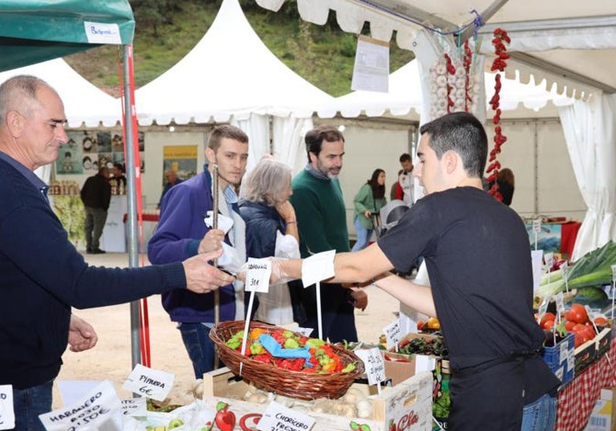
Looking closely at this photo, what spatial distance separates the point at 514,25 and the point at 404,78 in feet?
16.1

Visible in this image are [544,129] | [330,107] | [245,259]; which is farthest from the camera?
[544,129]

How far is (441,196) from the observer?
7.38ft

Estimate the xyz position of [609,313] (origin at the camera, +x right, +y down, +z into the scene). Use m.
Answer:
(1.83, 0.60, 4.75)

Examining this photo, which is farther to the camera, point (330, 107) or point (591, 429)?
point (330, 107)

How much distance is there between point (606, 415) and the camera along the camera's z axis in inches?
171

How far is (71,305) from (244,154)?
5.35 ft

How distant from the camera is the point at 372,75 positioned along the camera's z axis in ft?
15.4

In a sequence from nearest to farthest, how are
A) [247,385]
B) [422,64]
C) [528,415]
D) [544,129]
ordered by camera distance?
[528,415] < [247,385] < [422,64] < [544,129]

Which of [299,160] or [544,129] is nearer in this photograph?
[299,160]

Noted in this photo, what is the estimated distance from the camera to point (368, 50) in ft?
15.3

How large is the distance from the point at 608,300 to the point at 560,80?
306 centimetres

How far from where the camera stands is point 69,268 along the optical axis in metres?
2.28

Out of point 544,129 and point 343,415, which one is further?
point 544,129

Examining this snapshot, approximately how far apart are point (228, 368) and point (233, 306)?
112 centimetres

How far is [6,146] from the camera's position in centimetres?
240

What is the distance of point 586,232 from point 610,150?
1021mm

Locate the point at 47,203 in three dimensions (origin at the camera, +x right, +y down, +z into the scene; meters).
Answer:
(-0.74, -0.03, 2.41)

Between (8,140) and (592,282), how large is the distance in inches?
138

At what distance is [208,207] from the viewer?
3740mm

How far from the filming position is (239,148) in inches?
149

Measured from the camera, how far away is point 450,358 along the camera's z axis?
2.27 m

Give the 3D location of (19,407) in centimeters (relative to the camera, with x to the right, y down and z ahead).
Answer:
(-84, 57, 245)
